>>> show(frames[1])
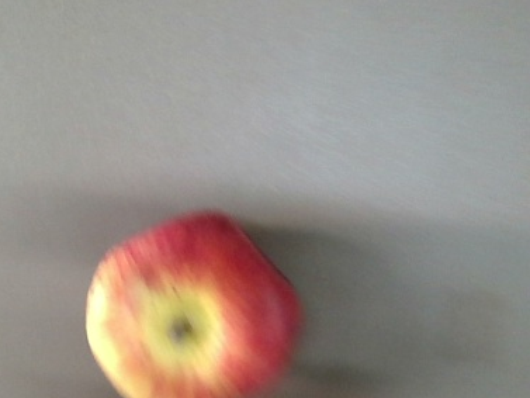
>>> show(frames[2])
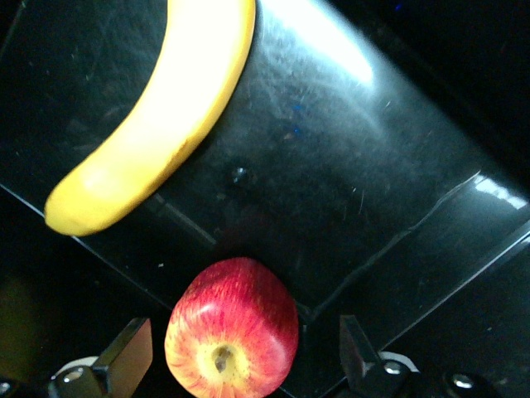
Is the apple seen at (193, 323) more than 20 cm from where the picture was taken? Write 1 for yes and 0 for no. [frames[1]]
0
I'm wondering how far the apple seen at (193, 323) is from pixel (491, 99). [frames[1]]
I'd say 13.9 cm.
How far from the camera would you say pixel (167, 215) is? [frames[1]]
Its depth is about 21.9 cm.
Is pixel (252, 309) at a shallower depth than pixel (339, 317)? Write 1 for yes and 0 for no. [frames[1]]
1
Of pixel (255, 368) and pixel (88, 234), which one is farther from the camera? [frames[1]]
Pixel (88, 234) is farther.
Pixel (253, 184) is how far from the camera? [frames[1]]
Pixel (253, 184) sits about 21.7 cm away.
